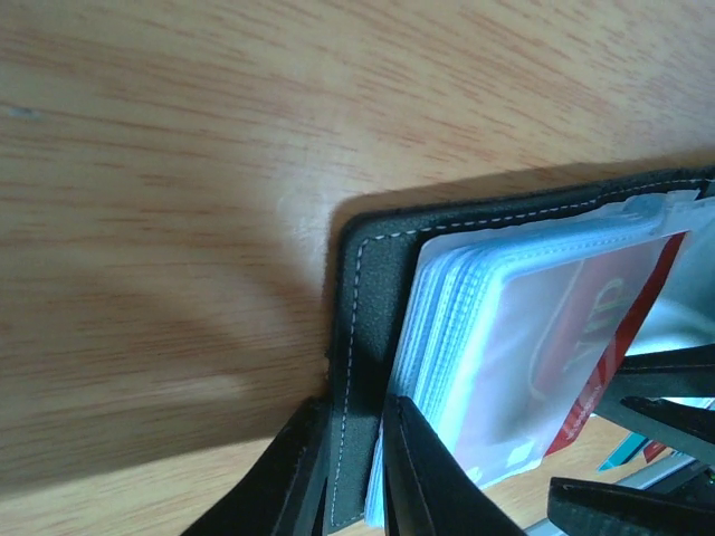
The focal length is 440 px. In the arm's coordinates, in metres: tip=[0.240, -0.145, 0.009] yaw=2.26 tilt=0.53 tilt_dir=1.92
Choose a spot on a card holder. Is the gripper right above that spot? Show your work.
Card holder: at (381, 242)
Where the gripper would land: (352, 412)
Offset right in the image ≈ 0.007 m
Offset up in the image ≈ 0.043 m
Image right, in the arm's axes = (cos(yaw), sin(yaw)) = (cos(2.26), sin(2.26)) = (-0.636, 0.772)
Image up, in the arm's axes = (-sin(yaw), cos(yaw)) = (-0.772, -0.636)
Move = offset right * image right + offset up * image up = 0.007 * (-0.636, 0.772) + 0.043 * (-0.772, -0.636) = (-0.038, -0.022) m
Target = tip + move = (0.240, -0.145) + (-0.038, -0.022) = (0.202, -0.167) m
Distance to move = sqrt((-0.038)^2 + (-0.022)^2) = 0.044 m
Lined up (within 0.02 m)? 0.044 >= 0.02, so no
